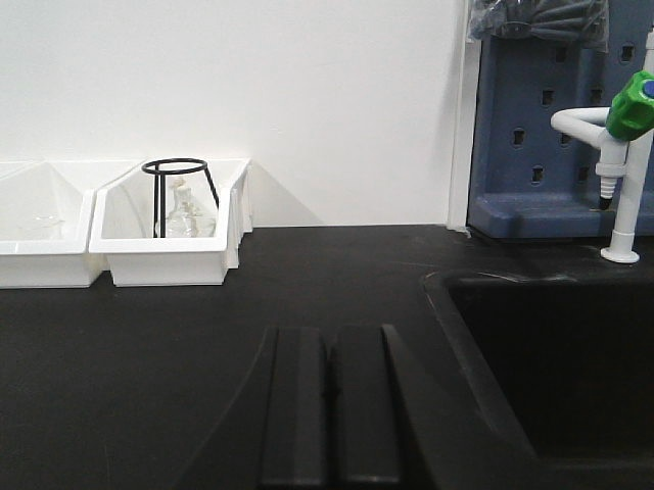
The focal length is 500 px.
Is the point at 63,114 less than 200 centimeters out from the lens? (yes/no)
yes
Is the black sink near 553,357 less than 100 centimeters out from the lens? (yes/no)
yes
Is the blue pegboard near 531,124 less than 120 centimeters out from the lens? (yes/no)
yes
Is the point at 454,148 less than 100 centimeters out from the lens? (yes/no)
yes
Is the point at 274,76 less than 200 centimeters out from the lens? (yes/no)
yes
Is the white faucet near 624,153 less than 30 centimeters out from the lens? (yes/no)
no
How much distance separates the camera from the point at 502,450?
7.3 centimeters
Estimate the camera's range to the point at 113,17.
70.9 centimeters
